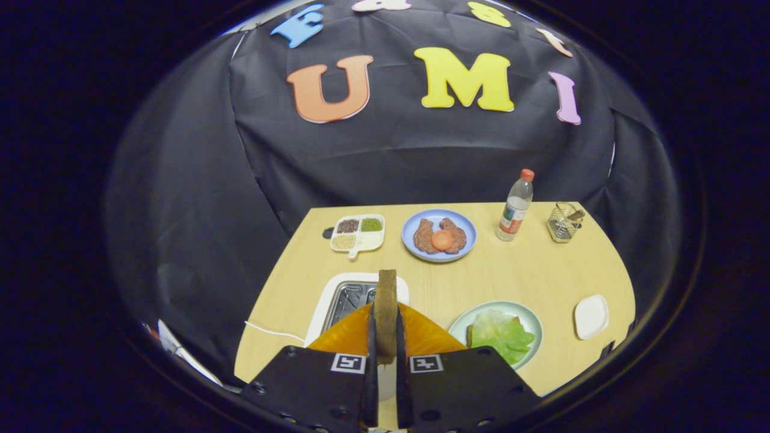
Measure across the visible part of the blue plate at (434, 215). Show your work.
Actual size ≈ 21.0 cm
Edge pixels: (402, 236), (476, 236)
Apparent size = 476 - 402 = 74 px
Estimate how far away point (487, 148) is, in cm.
62.9
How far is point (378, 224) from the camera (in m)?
0.593
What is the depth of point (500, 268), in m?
0.414
